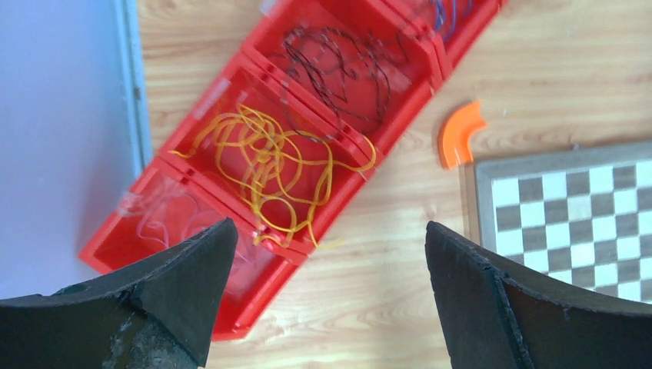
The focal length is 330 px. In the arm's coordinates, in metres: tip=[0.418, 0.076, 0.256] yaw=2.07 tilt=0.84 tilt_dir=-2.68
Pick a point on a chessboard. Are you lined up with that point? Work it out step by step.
Chessboard: pixel (562, 203)
Where the gripper would land if lowered straight down: (318, 193)
Offset right in the image ≈ 0.295 m
Offset up in the image ≈ -0.008 m
Image right, in the arm's axes = (cos(yaw), sin(yaw)) = (cos(2.07), sin(2.07)) = (-0.479, 0.878)
Image up, in the arm's axes = (-sin(yaw), cos(yaw)) = (-0.878, -0.479)
Move = offset right × image right + offset up × image up = 0.295 × (-0.479, 0.878) + (-0.008) × (-0.878, -0.479) = (-0.134, 0.263) m
New position = tip + move = (0.418, 0.076) + (-0.134, 0.263) = (0.284, 0.339) m
Length of the move = √((-0.134)² + 0.263²) = 0.295 m
Lined up (within 0.02 m)? 0.295 ≥ 0.02, so no
